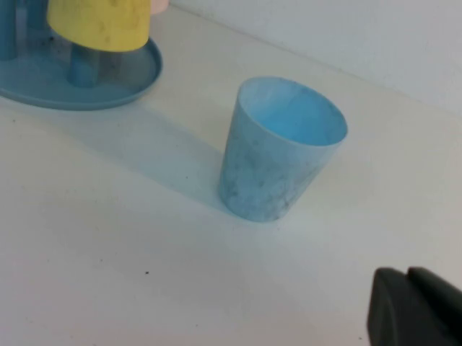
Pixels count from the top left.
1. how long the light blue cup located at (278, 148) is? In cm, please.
10.8 cm
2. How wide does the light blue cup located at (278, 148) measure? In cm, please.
6.9 cm
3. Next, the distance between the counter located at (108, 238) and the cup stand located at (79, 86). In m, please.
0.164 m
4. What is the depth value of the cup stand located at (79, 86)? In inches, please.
15.1 in
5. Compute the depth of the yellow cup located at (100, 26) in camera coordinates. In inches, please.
12.4 in
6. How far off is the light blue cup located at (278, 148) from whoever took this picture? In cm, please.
27.5 cm
